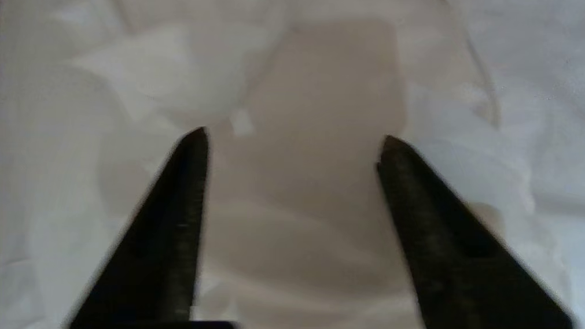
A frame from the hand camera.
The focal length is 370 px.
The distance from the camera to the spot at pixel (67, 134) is 12.0 inches.
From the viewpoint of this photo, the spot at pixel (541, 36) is 10.0 inches away.
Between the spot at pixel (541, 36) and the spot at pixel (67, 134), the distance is 14.3 inches.
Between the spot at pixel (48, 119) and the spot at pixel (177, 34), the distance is 7.0 inches.
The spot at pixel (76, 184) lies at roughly 11.5 inches from the camera.
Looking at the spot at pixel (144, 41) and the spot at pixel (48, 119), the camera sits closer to the spot at pixel (144, 41).
